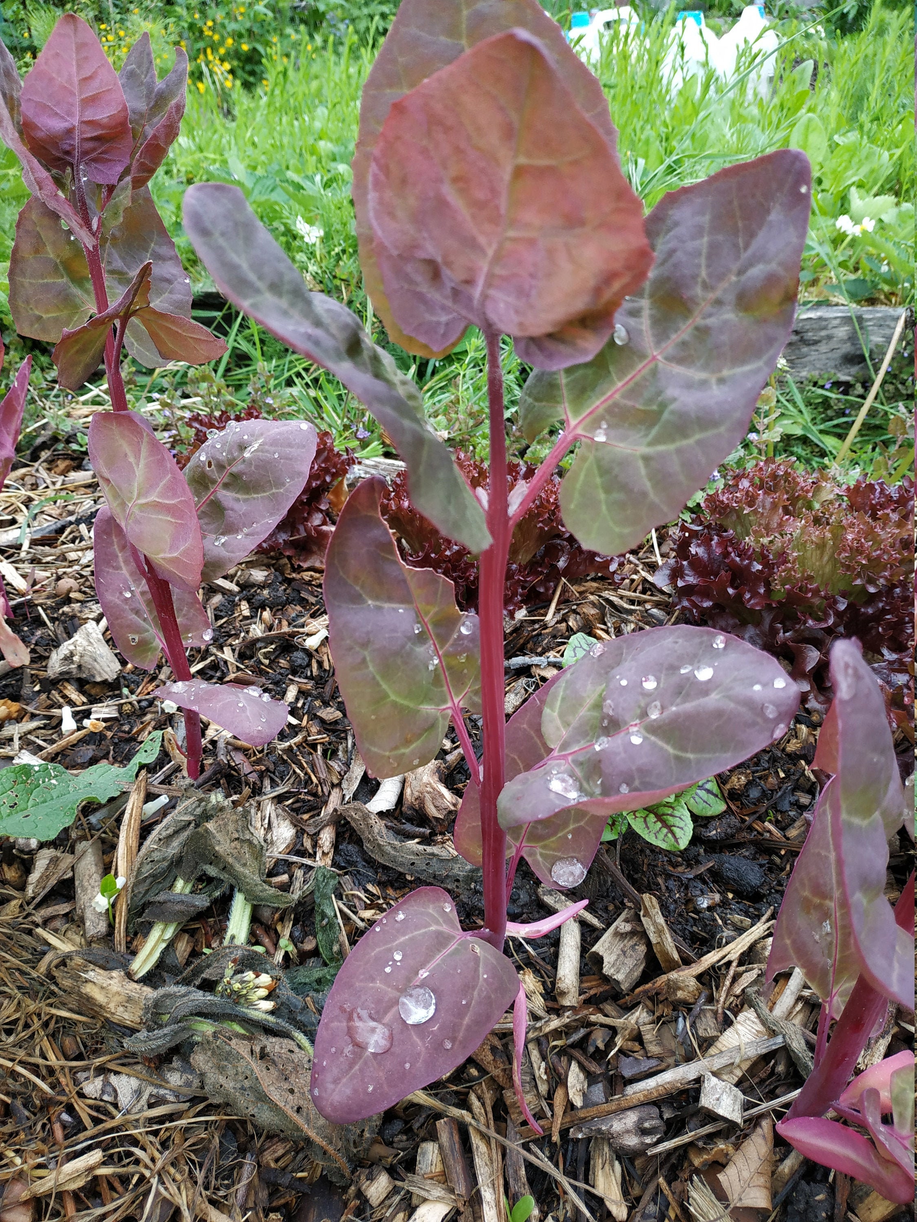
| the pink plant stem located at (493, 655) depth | 27 centimetres. |
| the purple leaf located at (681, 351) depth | 25 centimetres. |
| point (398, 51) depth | 24 centimetres. |
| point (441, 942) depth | 29 centimetres. |
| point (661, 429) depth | 25 centimetres. |
